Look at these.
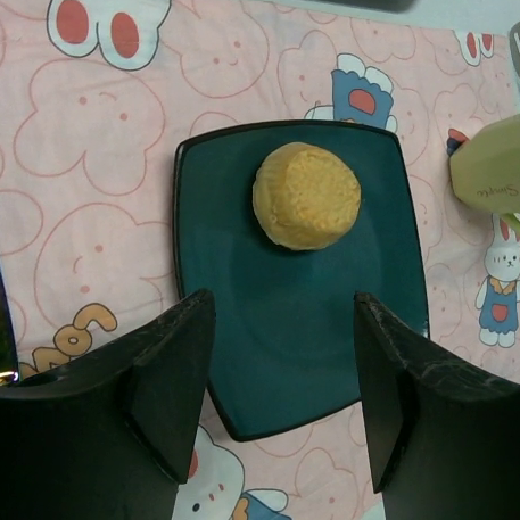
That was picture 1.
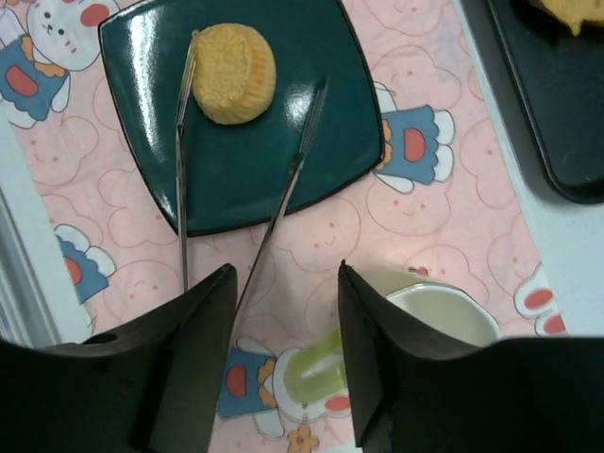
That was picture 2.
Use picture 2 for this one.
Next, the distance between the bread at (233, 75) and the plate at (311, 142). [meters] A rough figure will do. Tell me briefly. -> I get 0.07 m.
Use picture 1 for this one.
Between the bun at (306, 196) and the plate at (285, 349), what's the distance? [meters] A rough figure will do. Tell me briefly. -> It's about 0.09 m.
